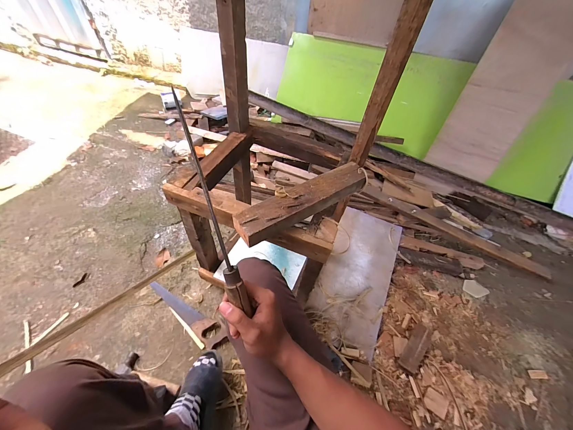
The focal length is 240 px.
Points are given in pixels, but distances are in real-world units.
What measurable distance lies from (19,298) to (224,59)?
1158 millimetres

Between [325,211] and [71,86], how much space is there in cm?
266.1

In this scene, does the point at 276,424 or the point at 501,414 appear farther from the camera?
the point at 501,414

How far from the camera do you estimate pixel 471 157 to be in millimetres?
1264

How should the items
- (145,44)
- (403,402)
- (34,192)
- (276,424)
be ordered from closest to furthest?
(276,424) → (403,402) → (34,192) → (145,44)

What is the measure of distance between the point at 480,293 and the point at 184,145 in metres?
1.697

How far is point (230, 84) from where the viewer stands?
24.14 inches

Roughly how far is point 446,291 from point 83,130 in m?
2.336

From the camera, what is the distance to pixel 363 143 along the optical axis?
57.2 cm

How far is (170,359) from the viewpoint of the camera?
815 millimetres

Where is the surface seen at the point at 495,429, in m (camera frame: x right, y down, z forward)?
(0.658, 0.674, 0.754)

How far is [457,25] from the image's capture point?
45.35 inches

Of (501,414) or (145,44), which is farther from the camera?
(145,44)

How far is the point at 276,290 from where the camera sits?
439 mm

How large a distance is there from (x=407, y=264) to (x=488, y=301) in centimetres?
34.9

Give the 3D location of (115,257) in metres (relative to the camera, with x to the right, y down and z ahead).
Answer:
(-0.748, 0.189, 1.053)

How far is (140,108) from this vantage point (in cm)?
182.8

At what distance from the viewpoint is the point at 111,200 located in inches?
49.88

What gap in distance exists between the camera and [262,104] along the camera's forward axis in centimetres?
141.8

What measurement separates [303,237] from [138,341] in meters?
0.778

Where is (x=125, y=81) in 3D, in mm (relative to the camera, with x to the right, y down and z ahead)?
(-1394, -1157, 2093)

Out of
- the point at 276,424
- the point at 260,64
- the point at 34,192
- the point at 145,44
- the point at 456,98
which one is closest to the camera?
the point at 276,424
